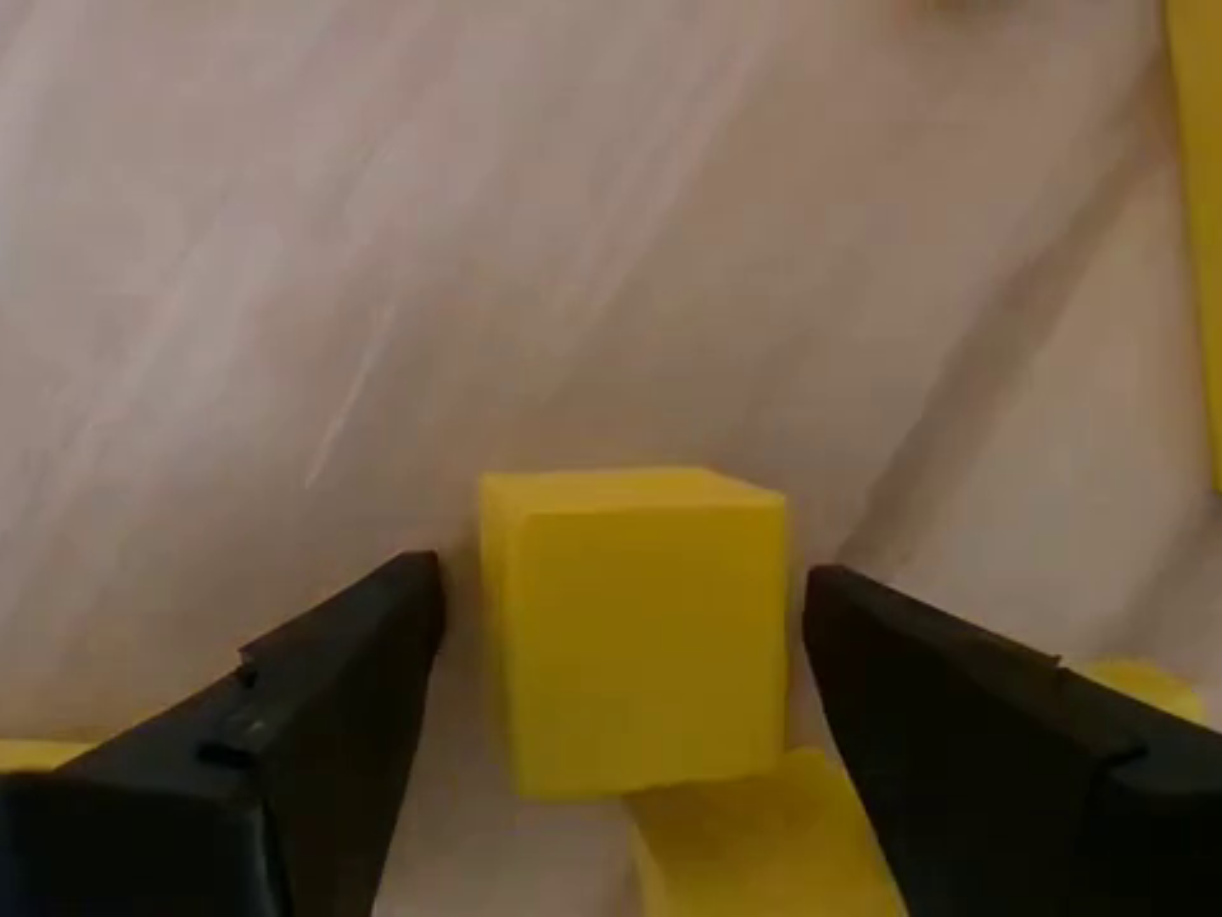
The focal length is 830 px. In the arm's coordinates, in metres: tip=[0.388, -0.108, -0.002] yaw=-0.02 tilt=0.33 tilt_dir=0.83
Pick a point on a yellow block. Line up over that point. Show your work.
Yellow block: pixel (635, 625)
Where the gripper would land: (622, 609)
Error right in the picture ≈ -0.007 m
Error up in the picture ≈ 0.007 m
Picture right, in the arm's axes = (cos(yaw), sin(yaw)) = (cos(-0.02), sin(-0.02)) = (1.000, -0.020)
Picture up, in the arm's axes = (-sin(yaw), cos(yaw)) = (0.020, 1.000)
Move = error right × picture right + error up × picture up = -0.007 × (1.000, -0.020) + 0.007 × (0.020, 1.000) = (-0.007, 0.007) m
Goal = tip + move = (0.388, -0.108) + (-0.007, 0.007) = (0.381, -0.101) m
Length of the move = √((-0.007)² + 0.007²) = 0.010 m
Lined up already (within 0.02 m)? 0.010 < 0.02, so yes
